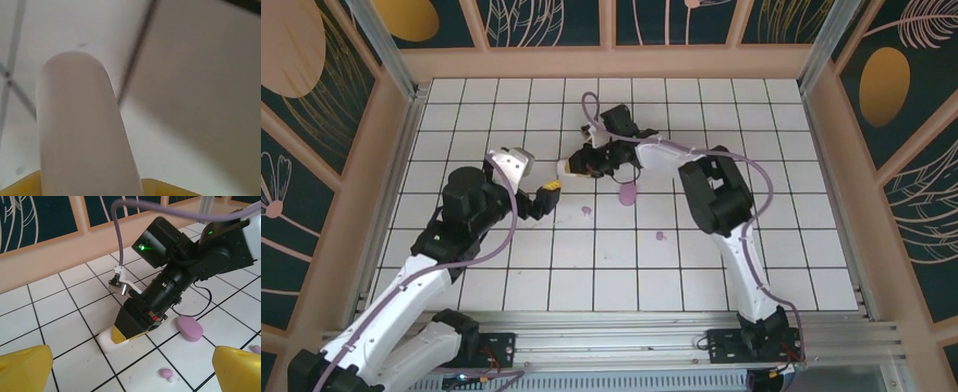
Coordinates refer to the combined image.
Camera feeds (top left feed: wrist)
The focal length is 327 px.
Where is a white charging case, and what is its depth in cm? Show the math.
Location: (90, 162)
Edges: (40, 175), (131, 153)
Size in pixels = sqrt((131 - 40)^2 + (175 - 153)^2) = 94 px
Actual size ≈ 2.1 cm
Distance from the camera = focal length * actual size / size in pixels = 327 * 2.1 / 94 = 7.3 cm
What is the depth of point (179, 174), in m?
0.111
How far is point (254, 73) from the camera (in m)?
0.089
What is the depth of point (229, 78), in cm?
9.5
